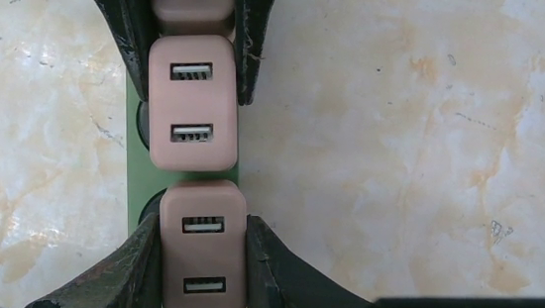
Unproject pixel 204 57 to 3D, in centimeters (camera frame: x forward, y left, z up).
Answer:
(12.3, 2.0, 2.8)

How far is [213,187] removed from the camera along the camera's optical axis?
0.126 m

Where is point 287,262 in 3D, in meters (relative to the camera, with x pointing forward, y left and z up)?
(0.099, -0.003, -0.025)

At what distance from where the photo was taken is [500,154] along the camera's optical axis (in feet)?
0.736

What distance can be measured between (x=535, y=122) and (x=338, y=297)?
192 mm

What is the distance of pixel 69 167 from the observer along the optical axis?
19.3 cm

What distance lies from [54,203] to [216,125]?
115 mm

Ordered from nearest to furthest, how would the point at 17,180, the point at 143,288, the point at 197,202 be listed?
the point at 143,288, the point at 197,202, the point at 17,180

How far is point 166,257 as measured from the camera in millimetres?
120

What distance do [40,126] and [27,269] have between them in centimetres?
6.9

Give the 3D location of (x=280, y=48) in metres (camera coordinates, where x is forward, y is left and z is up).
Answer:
(0.207, -0.003, 0.050)

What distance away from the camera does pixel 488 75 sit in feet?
0.731

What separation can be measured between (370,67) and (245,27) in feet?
0.370

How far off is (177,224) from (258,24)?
6.0 cm

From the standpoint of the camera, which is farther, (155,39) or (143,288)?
(155,39)

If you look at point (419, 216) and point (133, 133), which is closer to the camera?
point (133, 133)

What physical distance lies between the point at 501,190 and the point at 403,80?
73 millimetres

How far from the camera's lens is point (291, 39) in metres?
0.208

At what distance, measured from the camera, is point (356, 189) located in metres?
0.213

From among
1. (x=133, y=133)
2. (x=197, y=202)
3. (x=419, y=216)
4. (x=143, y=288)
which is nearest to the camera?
(x=143, y=288)

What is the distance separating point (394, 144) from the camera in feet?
0.709

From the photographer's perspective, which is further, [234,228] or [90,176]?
[90,176]

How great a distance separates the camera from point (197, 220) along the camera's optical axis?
125mm
